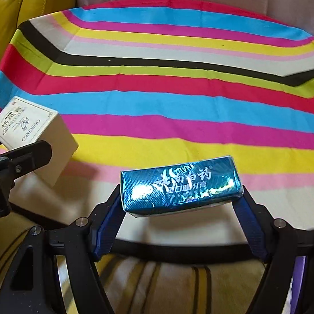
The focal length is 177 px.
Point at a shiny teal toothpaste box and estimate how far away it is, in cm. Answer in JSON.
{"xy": [180, 185], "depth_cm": 9.0}
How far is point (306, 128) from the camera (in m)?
0.269
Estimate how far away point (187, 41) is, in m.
0.445
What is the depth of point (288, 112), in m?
0.295
